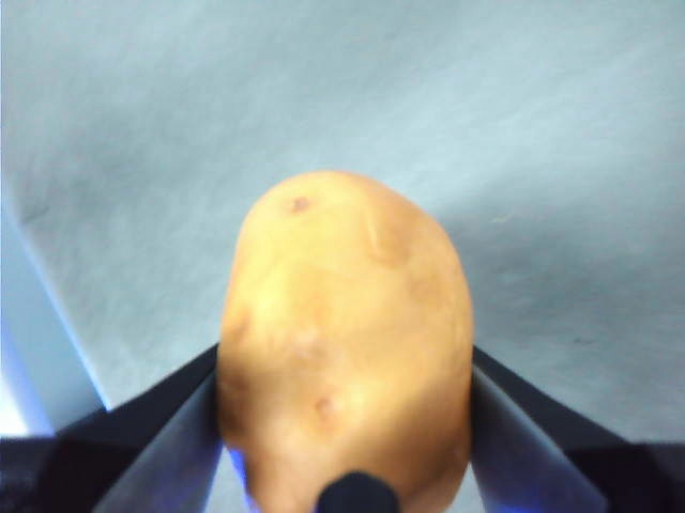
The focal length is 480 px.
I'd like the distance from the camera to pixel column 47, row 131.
28.4 cm.

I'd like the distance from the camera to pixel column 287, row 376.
8.6 cm.

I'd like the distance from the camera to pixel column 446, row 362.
9.3 cm.

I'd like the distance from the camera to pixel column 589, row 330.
27.2 cm.

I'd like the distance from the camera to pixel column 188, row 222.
27.8 cm.

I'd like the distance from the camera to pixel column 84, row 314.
27.2 cm.

